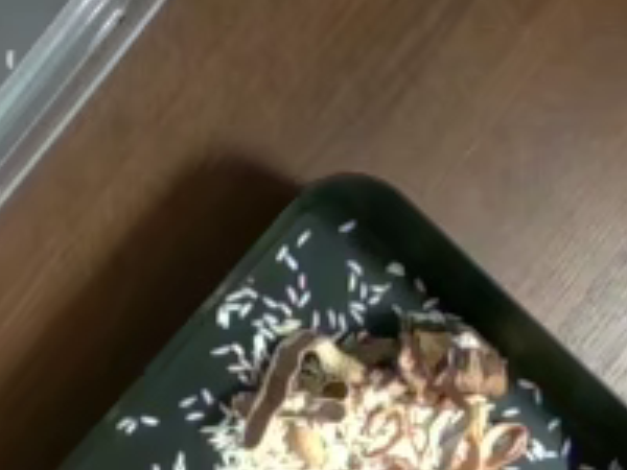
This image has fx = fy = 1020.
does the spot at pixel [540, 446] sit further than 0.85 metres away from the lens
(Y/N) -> N.
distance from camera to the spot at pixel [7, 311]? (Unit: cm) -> About 35.4 centimetres.
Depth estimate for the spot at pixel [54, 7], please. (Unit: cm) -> About 35.6 centimetres.
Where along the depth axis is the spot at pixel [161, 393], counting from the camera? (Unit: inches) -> About 14.2 inches.
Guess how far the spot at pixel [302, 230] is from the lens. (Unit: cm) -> About 36.6 centimetres.
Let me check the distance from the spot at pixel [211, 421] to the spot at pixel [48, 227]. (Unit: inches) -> About 3.6 inches.
